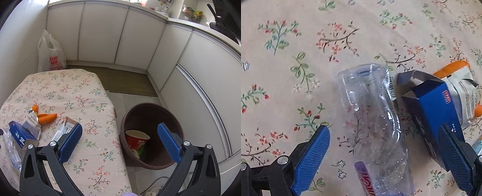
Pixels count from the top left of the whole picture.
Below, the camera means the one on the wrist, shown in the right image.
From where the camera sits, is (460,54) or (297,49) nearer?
(297,49)

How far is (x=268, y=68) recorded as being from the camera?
0.156 m

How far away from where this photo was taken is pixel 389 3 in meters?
0.205

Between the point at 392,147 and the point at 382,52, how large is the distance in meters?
0.116

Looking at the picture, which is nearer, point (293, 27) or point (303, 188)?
point (303, 188)

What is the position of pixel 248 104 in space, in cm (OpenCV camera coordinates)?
(-12.7, 1.0, 14.7)

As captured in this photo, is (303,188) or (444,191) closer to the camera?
(303,188)

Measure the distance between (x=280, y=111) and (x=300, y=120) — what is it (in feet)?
0.078

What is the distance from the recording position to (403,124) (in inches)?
7.90

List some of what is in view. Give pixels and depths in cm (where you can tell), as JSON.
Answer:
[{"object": "clear plastic bottle", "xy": [376, 129]}, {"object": "table", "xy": [283, 22], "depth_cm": 16.1}]

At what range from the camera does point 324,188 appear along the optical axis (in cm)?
16.7

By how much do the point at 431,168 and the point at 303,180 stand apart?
0.201m

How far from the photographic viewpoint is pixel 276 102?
158 millimetres

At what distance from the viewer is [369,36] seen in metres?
0.193

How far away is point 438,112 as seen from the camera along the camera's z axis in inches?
5.97

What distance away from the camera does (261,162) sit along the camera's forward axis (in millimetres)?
147

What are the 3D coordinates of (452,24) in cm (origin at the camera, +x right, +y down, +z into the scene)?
(16.7, -13.7, 24.3)

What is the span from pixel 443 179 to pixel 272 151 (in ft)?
0.827
